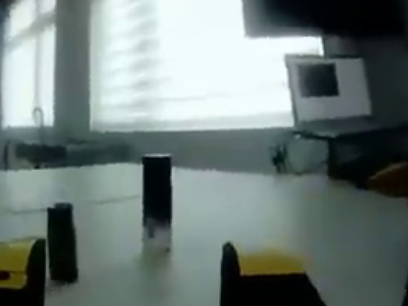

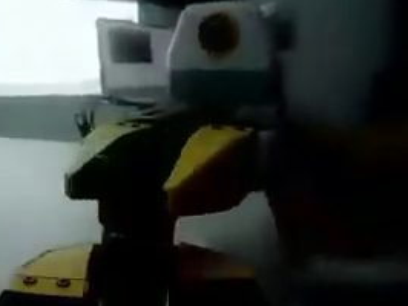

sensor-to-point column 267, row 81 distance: 0.20 meters.
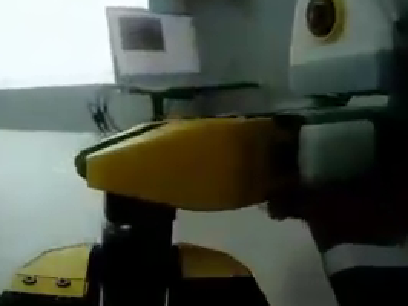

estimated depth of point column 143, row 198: 0.09 meters.
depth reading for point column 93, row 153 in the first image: 2.02 meters.
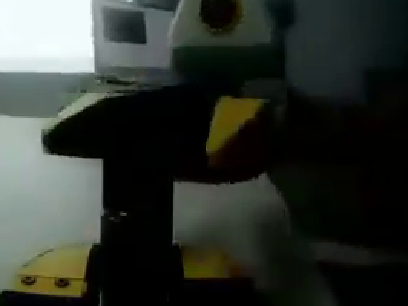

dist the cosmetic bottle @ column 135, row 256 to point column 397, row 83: 1.36 meters.
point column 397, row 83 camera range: 1.15 meters.
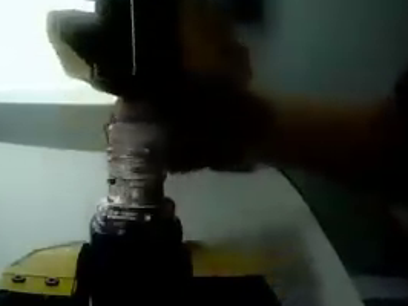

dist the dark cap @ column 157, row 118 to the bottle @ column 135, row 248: 0.04 meters.
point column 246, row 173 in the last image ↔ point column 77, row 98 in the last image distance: 0.89 meters.
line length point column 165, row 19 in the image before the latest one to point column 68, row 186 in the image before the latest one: 0.91 meters.
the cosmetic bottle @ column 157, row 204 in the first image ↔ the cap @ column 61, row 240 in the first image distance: 0.13 meters.
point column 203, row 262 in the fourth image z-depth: 0.10 meters.
